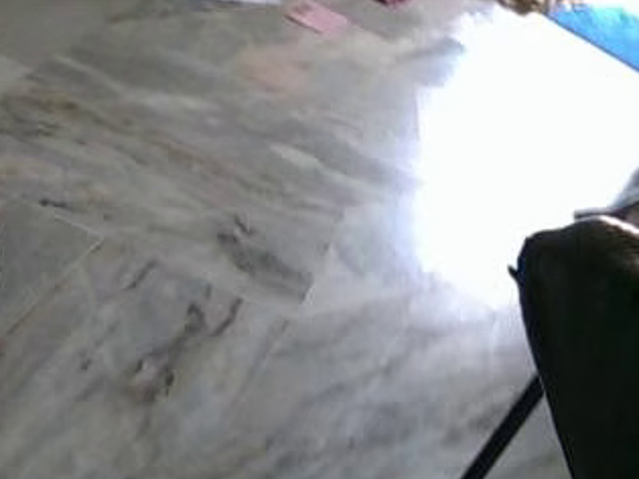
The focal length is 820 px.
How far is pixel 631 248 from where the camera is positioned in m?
0.091

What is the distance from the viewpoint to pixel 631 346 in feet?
0.274

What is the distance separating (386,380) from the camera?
112.9 centimetres

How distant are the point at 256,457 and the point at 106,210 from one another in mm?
467

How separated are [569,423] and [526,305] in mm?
16

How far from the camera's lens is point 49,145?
132.3 centimetres

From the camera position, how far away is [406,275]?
1.305m

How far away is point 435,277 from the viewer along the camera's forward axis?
1.318 metres

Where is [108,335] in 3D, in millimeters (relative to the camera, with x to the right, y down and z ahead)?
(-275, 126, 1055)

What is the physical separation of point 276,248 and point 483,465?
56.3 cm

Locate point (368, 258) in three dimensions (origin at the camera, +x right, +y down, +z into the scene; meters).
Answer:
(0.071, 0.030, 1.311)

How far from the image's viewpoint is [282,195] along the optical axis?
4.509 ft

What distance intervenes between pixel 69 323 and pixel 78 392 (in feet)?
0.366

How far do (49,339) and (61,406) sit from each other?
105 mm

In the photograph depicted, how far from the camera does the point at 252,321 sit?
3.752 ft

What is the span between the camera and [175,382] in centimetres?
102.9

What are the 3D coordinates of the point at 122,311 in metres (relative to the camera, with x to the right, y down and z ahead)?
(-0.265, 0.097, 1.092)
